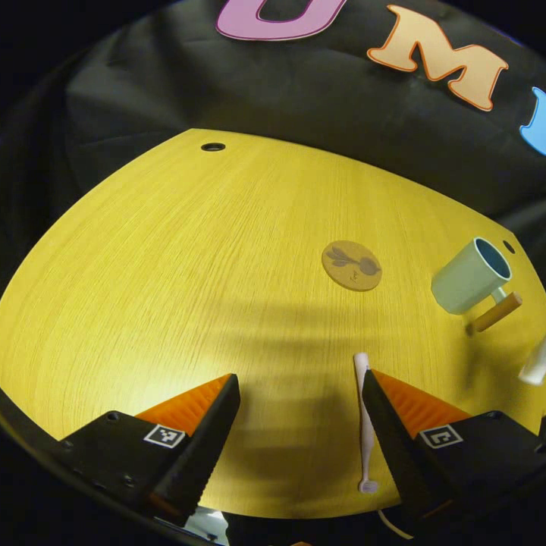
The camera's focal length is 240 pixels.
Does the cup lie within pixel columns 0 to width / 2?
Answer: no
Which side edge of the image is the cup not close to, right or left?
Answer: left
